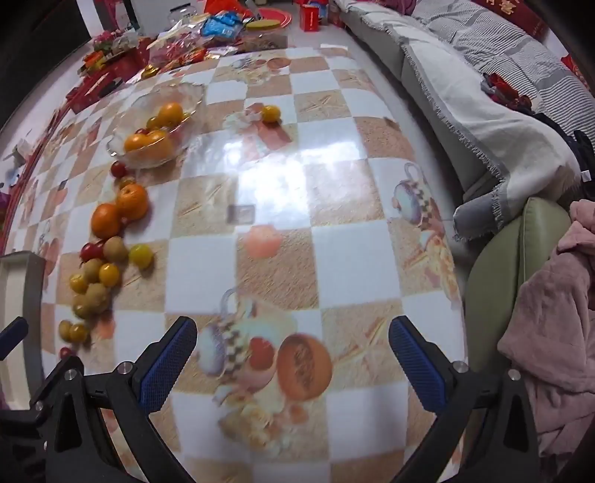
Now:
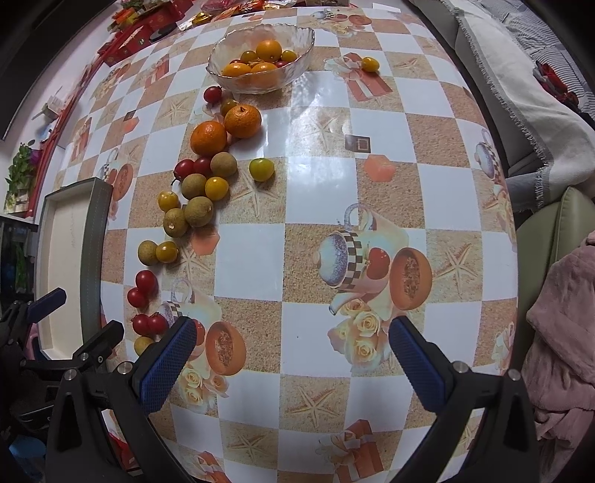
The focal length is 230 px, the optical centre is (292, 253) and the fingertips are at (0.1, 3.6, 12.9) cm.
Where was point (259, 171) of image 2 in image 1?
[137, 259]
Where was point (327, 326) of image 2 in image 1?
[215, 416]
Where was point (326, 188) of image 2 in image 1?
[204, 272]
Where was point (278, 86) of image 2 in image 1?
[171, 156]
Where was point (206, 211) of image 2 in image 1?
[99, 301]
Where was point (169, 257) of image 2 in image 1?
[79, 338]
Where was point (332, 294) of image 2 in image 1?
[214, 386]
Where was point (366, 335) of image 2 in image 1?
[257, 427]
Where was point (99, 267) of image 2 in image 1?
[38, 336]
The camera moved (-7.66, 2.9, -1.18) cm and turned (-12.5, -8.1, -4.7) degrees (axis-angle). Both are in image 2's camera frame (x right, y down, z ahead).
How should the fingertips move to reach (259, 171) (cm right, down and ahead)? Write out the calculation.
Match in image 1: (137, 259)
Lens distortion: too large to triangulate
Estimated depth ≈ 19.0 cm
Right of the camera ≈ -2.8 cm
Down from the camera ≈ -7.2 cm
Offset = (right, down, depth) − fingertips = (-2.8, -7.2, 19.0) − (0.1, 3.6, 12.9) = (-2.9, -10.8, 6.1) cm
Would closing now pinch that exact spot? no
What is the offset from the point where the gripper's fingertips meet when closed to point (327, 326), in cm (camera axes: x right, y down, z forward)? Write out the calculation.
Match in image 1: (215, 416)
Lens distortion: too large to triangulate
Estimated depth ≈ 18.3 cm
Right of the camera ≈ 3.0 cm
Down from the camera ≈ 6.0 cm
Offset = (right, down, depth) − fingertips = (3.0, 6.0, 18.3) − (0.1, 3.6, 12.9) = (2.9, 2.4, 5.4) cm
Would closing now pinch that exact spot? no
